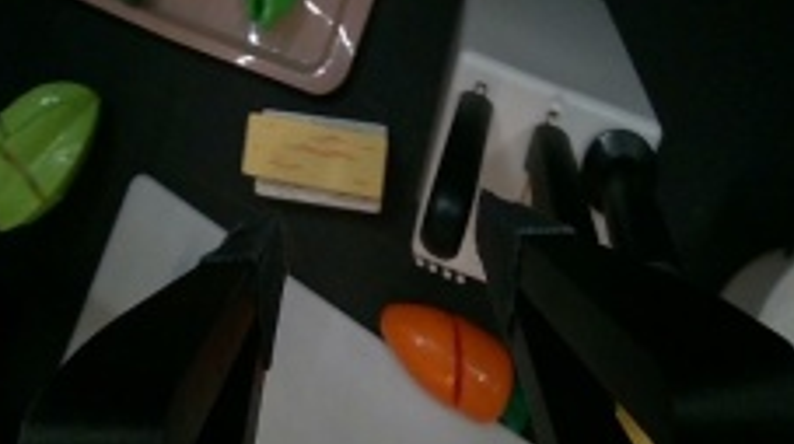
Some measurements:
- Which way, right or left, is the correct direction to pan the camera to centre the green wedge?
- left
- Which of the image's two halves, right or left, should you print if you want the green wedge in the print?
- left
